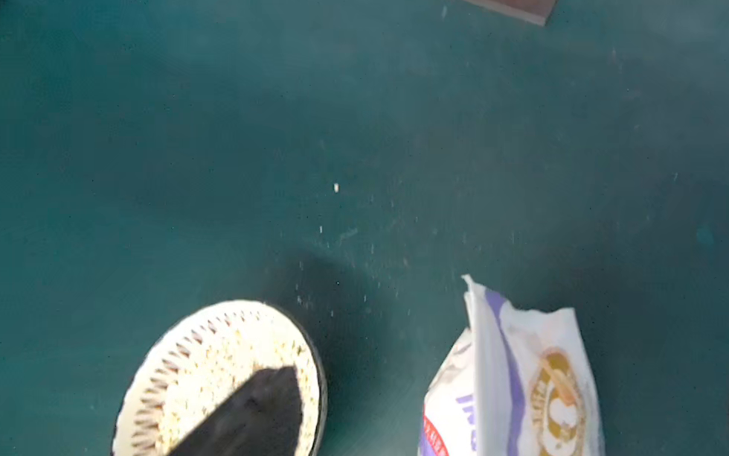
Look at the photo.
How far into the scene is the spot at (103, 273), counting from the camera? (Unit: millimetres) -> approx. 443 millimetres
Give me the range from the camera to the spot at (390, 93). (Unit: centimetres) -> approx. 40.9 centimetres
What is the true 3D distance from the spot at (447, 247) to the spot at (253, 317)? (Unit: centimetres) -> approx. 12.8 centimetres
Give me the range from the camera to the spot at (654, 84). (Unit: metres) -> approx. 0.343 metres
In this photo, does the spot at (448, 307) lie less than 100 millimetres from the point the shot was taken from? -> no
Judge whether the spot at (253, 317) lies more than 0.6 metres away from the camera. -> no
